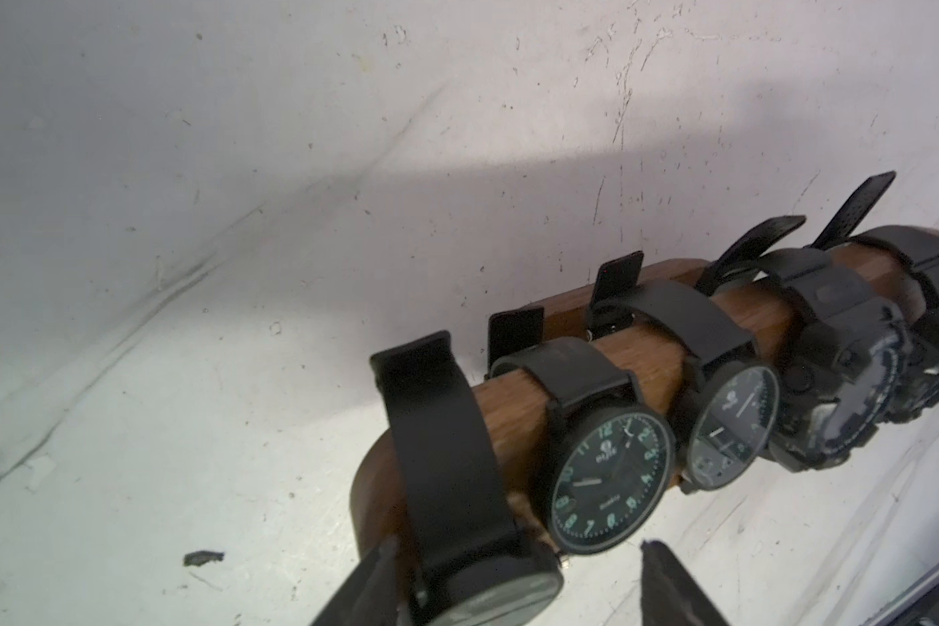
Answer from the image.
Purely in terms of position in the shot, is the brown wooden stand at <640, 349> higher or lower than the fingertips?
higher
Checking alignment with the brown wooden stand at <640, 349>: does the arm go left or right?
right
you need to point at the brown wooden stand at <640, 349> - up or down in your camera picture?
up
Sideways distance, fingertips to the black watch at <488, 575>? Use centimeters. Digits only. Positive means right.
-0.7
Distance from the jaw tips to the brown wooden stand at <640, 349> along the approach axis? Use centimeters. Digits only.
4.3
